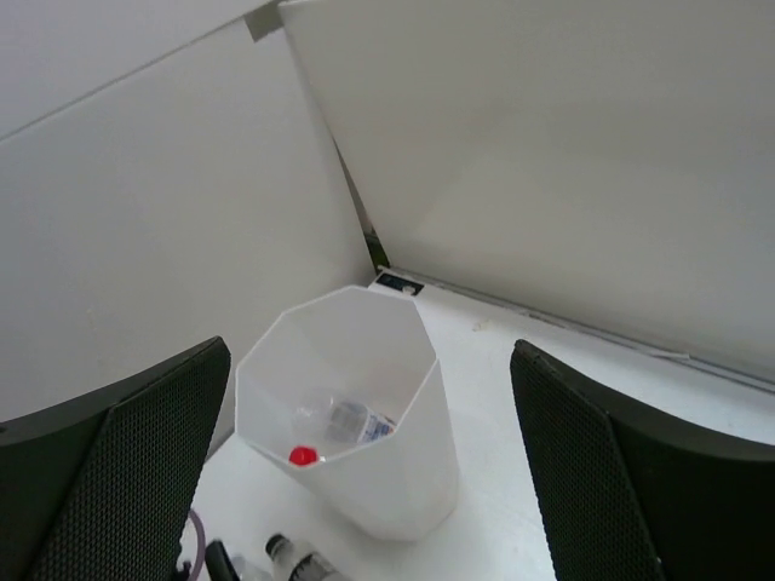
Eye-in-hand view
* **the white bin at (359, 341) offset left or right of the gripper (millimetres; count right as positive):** -31
